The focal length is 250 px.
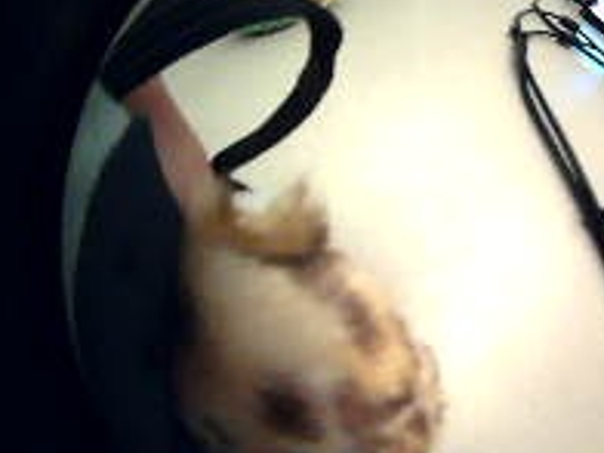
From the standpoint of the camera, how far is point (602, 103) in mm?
75

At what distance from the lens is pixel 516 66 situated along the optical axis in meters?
0.101

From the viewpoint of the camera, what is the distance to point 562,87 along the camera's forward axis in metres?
0.090

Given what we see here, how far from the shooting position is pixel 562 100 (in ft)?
0.285

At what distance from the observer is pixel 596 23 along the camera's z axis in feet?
0.343

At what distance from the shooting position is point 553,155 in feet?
0.245
